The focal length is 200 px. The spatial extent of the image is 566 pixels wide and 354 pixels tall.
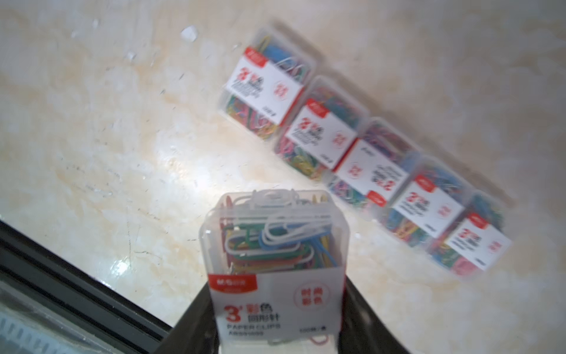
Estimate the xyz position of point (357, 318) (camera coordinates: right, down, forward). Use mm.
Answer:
(27, 46, 66)

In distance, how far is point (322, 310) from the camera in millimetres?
76

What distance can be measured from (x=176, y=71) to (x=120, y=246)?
0.179 metres

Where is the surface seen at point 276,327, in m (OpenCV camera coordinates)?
(0.000, 0.056, 0.076)

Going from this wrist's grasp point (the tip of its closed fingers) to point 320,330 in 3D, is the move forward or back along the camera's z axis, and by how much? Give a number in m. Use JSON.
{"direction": "back", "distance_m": 0.017}

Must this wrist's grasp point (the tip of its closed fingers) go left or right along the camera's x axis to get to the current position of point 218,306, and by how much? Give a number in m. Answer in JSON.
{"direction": "left", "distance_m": 0.022}

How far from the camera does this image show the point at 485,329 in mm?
216

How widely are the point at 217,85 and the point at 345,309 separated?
17.3 cm

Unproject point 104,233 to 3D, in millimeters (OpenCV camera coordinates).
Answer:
(-182, 61, 209)

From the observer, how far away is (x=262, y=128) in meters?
0.160

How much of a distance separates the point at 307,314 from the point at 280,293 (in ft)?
0.046

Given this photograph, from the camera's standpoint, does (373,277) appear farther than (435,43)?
Yes

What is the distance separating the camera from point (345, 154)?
0.158m

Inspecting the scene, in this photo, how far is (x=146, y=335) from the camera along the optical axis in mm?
232

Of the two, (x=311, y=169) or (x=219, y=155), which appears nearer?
(x=311, y=169)

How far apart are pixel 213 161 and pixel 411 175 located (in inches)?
6.77

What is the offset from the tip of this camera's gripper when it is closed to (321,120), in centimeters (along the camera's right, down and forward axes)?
(3.4, -8.7, 5.7)

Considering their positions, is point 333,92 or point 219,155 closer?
point 333,92

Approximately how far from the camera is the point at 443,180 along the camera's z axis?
0.163 meters

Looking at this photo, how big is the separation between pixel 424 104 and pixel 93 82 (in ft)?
0.964

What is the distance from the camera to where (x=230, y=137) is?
7.22 inches

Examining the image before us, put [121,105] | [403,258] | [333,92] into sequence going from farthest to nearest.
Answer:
[403,258] → [121,105] → [333,92]

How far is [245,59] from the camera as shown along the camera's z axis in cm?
14.5

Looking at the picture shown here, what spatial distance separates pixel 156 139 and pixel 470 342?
0.390m

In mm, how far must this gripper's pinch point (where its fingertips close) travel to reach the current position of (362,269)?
150

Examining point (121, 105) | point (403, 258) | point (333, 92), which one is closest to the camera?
point (333, 92)

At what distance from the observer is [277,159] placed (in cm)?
18.6
